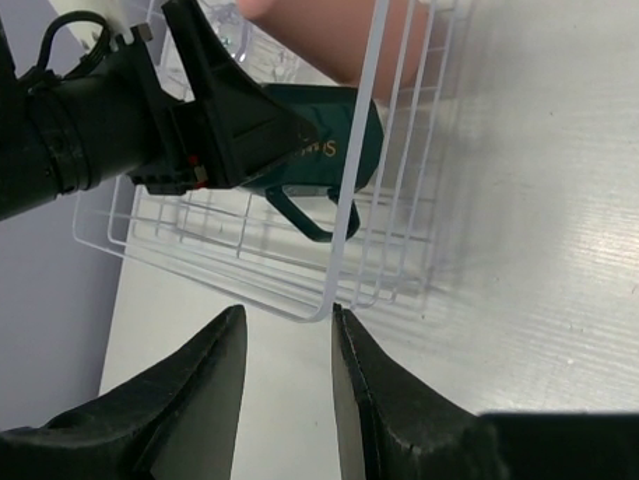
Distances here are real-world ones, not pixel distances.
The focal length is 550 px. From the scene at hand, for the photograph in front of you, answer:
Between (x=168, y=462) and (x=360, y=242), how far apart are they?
394mm

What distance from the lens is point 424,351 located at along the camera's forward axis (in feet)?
1.338

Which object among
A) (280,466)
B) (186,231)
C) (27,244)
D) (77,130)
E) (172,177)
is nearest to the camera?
(77,130)

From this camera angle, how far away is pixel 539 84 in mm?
374

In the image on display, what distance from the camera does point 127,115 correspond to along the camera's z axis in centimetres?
29.0

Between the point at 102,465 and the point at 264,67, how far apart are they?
55.2 centimetres

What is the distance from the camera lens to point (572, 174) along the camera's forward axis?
350mm

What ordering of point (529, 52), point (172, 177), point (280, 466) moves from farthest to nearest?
point (280, 466) → point (529, 52) → point (172, 177)

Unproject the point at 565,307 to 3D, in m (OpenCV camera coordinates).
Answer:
(0.152, 0.042, 0.342)

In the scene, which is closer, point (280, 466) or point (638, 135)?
point (638, 135)

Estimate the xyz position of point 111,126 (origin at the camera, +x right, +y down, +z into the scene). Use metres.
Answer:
(-0.109, -0.059, 0.285)

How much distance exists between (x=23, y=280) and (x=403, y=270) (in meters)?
0.534

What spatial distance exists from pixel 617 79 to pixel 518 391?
0.204 meters

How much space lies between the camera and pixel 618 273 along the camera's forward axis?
323mm

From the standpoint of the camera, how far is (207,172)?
0.310 meters

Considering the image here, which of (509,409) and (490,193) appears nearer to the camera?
(509,409)

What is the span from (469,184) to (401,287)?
0.094m

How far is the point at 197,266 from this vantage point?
62.8cm

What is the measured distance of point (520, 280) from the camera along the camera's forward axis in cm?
36.4

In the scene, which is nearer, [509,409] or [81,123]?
[81,123]

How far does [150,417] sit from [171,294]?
0.613 metres

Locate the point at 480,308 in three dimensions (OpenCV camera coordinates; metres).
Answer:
(0.111, 0.047, 0.381)

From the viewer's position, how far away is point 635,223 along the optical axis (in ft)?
1.052
